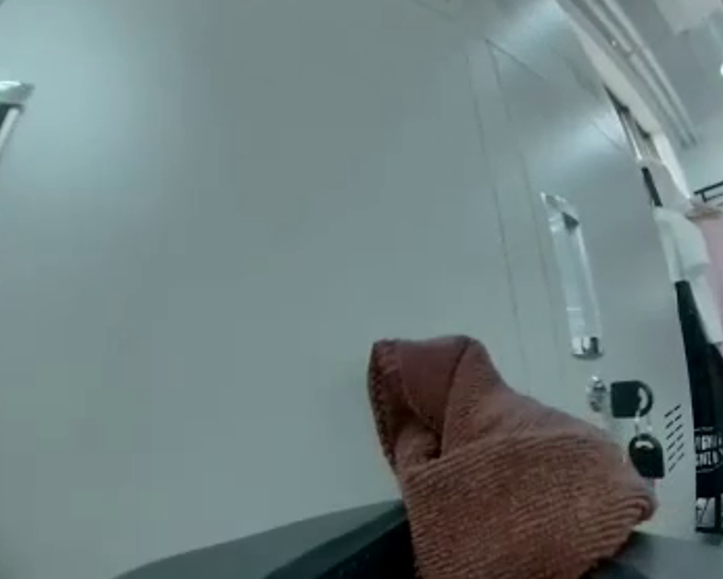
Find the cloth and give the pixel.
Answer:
(499, 521)

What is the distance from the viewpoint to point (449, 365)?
92 millimetres

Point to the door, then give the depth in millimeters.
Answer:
[184, 236], 89 millimeters

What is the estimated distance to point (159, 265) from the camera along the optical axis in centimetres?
8.5

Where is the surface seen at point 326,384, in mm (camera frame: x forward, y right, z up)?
(91, -11, -27)

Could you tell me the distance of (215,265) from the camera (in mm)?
90

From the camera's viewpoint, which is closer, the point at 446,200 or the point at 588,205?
the point at 446,200

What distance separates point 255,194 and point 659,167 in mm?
1319

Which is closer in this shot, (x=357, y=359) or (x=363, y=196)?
(x=357, y=359)

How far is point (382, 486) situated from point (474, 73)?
23.7cm

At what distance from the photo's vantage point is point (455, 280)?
4.82 inches

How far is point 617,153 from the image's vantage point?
288 mm

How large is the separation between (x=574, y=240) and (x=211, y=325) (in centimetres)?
20.2

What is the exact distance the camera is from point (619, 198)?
245 mm

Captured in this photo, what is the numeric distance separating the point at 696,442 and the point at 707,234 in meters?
0.777

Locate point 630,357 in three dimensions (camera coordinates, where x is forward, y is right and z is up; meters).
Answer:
(0.172, 0.194, -0.043)

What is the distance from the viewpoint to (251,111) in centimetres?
11.0

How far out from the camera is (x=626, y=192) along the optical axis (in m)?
0.260

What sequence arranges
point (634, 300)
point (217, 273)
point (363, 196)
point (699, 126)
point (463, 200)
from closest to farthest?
point (217, 273) → point (363, 196) → point (463, 200) → point (634, 300) → point (699, 126)
